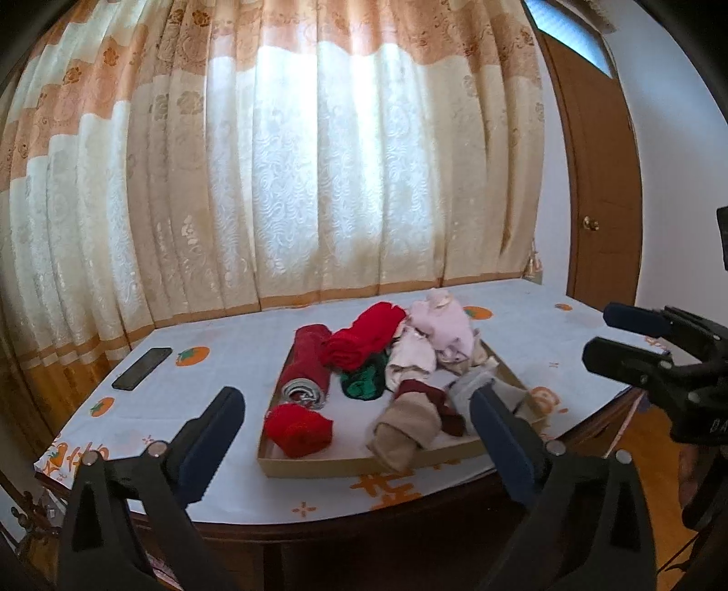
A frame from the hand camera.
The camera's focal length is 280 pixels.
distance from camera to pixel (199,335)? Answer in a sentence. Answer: The camera is 57 centimetres from pixel (199,335).
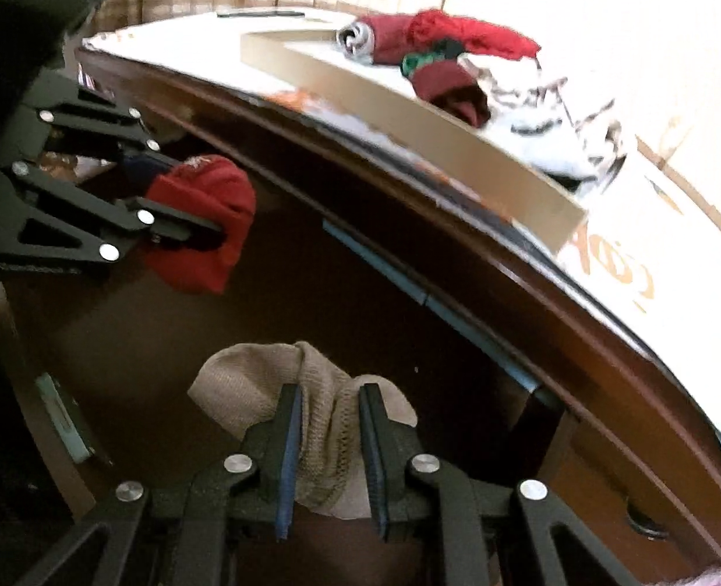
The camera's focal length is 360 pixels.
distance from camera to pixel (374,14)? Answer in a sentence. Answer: The camera is 62 centimetres from pixel (374,14).
